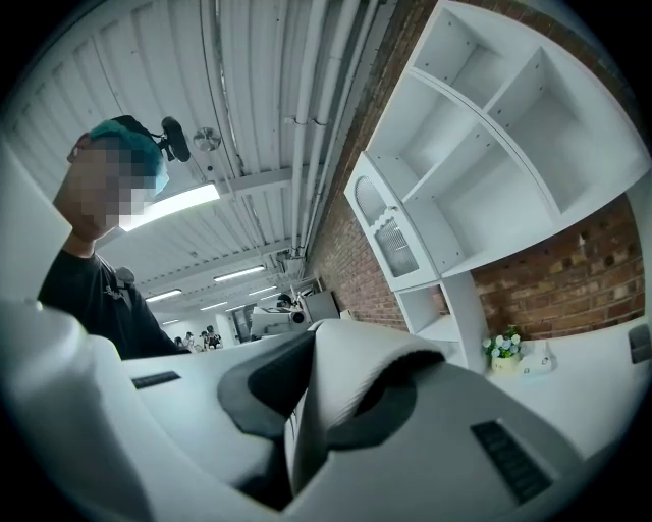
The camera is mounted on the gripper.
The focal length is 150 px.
(1) Which is the far one, the surface at (x=323, y=233) or the surface at (x=359, y=231)?
Solution: the surface at (x=323, y=233)
(2) Along the viewing direction, how far away is the surface at (x=311, y=208)?
Solution: 2.08m
(3) nearer the camera? the surface at (x=288, y=153) or the surface at (x=409, y=308)
Solution: the surface at (x=409, y=308)
(4) Which is the closer of the two, the surface at (x=254, y=281) or the surface at (x=332, y=274)?
Solution: the surface at (x=332, y=274)
(5) What's the 3D distance the surface at (x=323, y=233) to the surface at (x=332, y=274)?
Solution: 0.72m
